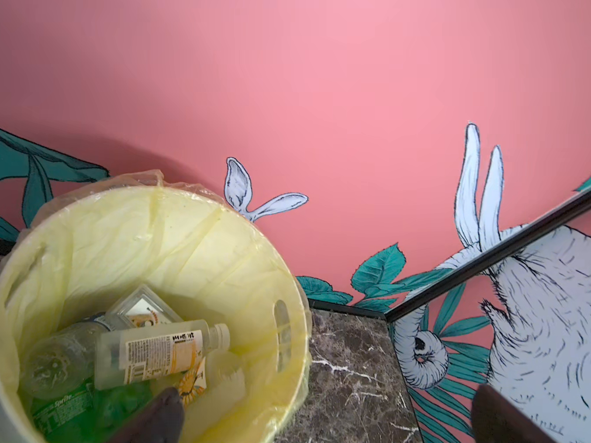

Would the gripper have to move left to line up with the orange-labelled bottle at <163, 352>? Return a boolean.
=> true
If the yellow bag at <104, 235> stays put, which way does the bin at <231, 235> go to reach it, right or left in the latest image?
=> left
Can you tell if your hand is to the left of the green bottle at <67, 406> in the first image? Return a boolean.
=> false
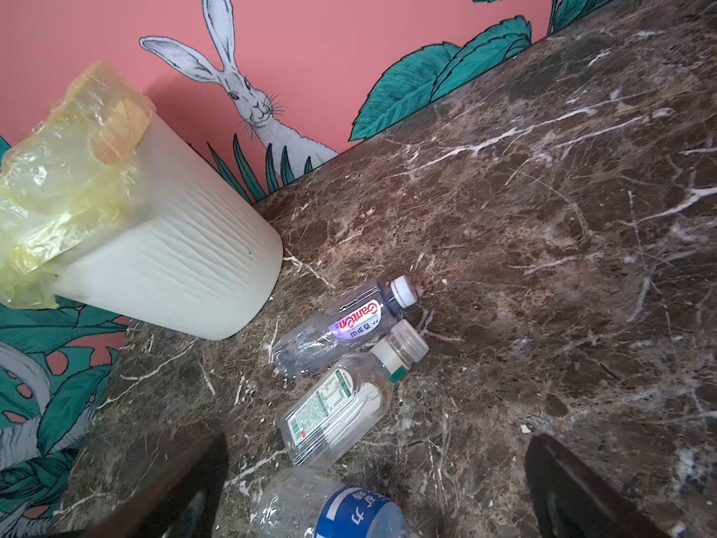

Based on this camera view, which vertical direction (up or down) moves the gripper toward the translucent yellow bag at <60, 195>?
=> up
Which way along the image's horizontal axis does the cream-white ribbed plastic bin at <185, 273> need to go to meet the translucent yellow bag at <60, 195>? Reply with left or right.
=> left
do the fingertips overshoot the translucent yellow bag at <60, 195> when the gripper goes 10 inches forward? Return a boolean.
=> true
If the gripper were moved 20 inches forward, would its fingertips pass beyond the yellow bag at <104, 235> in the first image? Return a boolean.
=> true
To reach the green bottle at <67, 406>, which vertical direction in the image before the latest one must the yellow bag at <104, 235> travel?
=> down
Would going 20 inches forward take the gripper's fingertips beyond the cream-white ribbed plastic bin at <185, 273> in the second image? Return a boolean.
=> true
